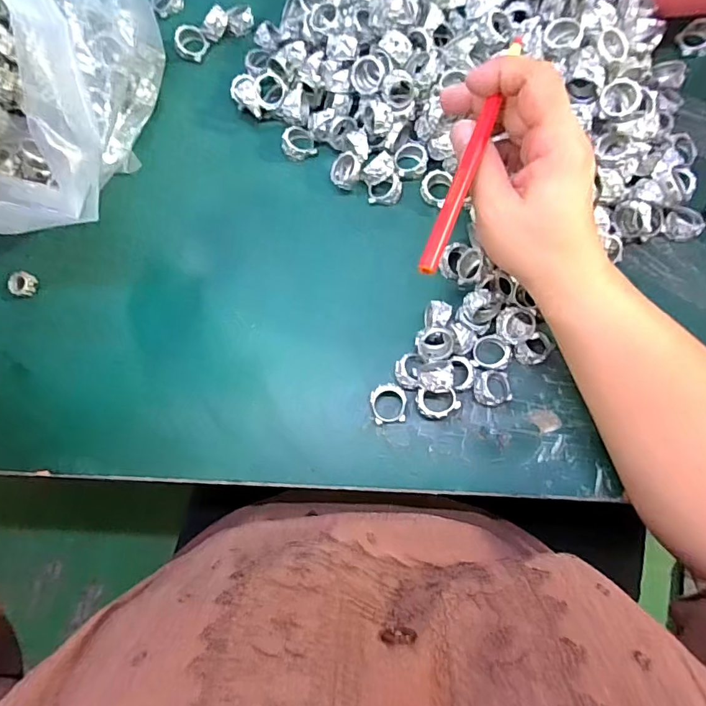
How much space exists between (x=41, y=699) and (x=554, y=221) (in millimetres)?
288

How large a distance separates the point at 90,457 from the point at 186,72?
1.004ft

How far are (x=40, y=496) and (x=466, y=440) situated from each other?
3.452ft

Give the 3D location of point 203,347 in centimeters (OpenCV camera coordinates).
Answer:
(-10.4, -0.4, 33.7)

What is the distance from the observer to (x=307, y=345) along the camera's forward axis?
33.1 centimetres

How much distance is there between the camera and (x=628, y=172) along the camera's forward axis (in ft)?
1.040

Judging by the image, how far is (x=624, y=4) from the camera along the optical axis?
323 millimetres

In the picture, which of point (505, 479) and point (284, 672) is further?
point (505, 479)

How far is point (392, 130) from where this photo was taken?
34.5 centimetres

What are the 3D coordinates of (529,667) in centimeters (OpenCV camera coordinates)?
(6.4, 11.4, 17.0)

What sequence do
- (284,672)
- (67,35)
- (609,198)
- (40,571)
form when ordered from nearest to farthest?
(284,672), (67,35), (609,198), (40,571)

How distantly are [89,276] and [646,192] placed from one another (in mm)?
396

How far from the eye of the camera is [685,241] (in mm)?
332

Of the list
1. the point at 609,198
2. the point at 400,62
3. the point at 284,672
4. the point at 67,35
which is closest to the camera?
the point at 284,672

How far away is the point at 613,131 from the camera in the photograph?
1.012 feet

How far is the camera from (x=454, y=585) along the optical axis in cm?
20.5

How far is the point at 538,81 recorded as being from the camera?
22.7 cm

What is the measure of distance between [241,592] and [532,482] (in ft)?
0.642

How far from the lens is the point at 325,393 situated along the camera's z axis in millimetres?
322

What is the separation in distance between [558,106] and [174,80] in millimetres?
309

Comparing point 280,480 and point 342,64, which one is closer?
point 280,480

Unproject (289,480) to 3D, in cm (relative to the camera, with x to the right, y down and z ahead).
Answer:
(-4.2, 8.4, 31.3)

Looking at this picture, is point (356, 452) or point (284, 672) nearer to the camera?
point (284, 672)
